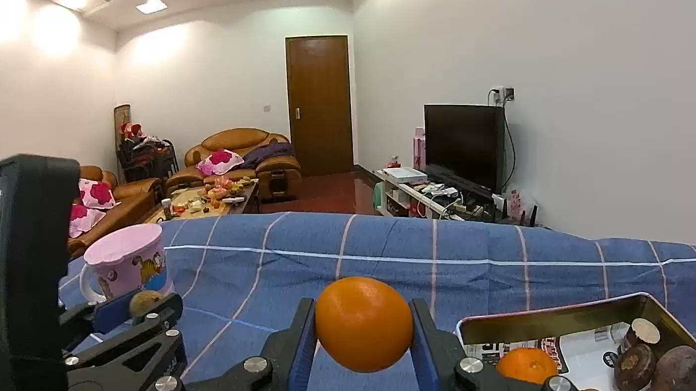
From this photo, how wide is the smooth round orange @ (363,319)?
roughly 0.035 meters
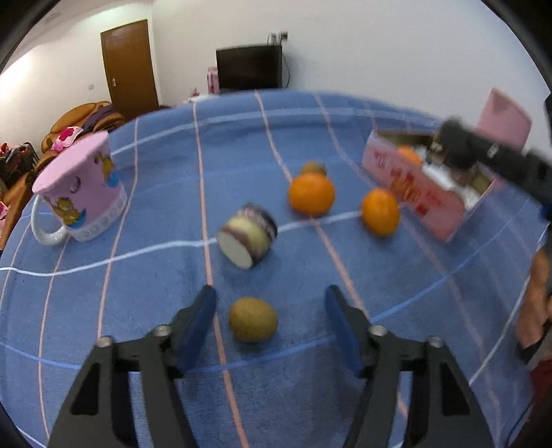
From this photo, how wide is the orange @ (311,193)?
roughly 0.038 meters
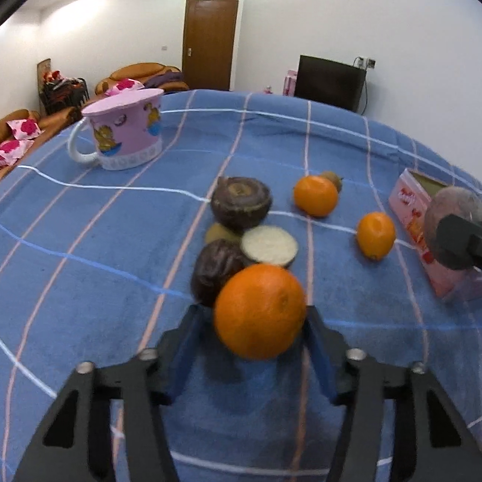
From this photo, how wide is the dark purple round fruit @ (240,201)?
roughly 0.036 meters
